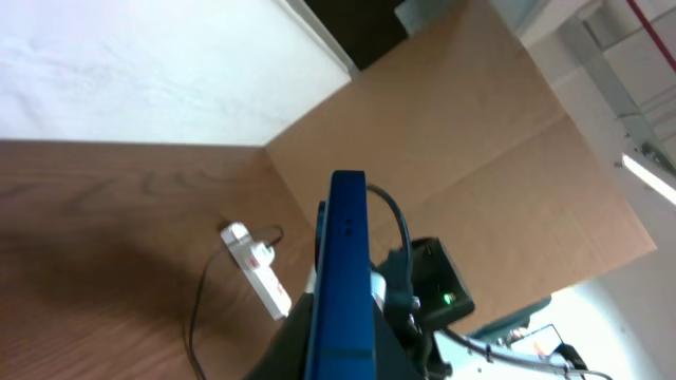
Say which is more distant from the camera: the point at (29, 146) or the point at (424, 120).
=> The point at (424, 120)
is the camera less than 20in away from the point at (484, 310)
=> No
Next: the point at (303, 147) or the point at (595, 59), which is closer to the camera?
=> The point at (303, 147)
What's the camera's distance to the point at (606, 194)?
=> Around 33.5in
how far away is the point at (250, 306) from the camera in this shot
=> Around 25.6in
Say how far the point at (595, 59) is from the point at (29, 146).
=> Around 139.3in
